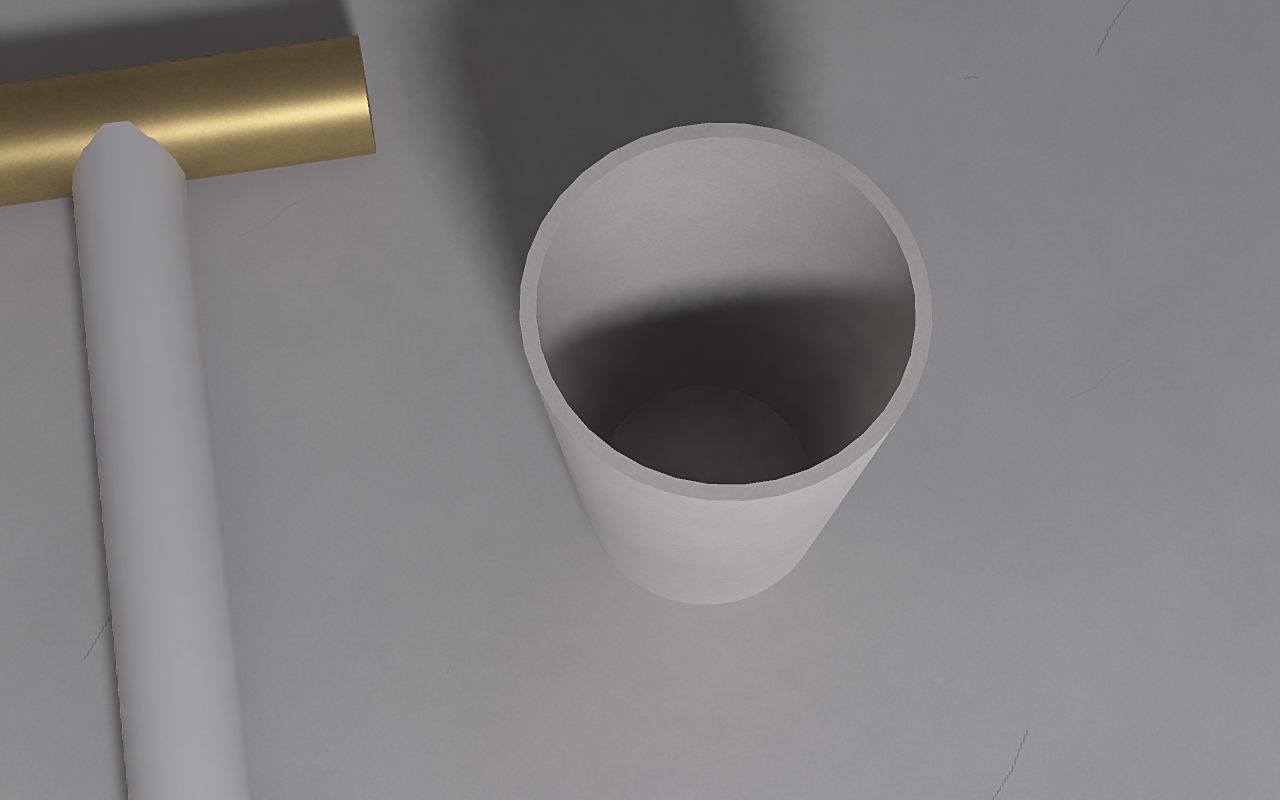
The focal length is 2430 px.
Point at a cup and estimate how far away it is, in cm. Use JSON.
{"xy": [721, 348], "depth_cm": 51.9}
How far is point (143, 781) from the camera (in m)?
0.48
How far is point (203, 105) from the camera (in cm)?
53.3
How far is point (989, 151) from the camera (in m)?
0.56
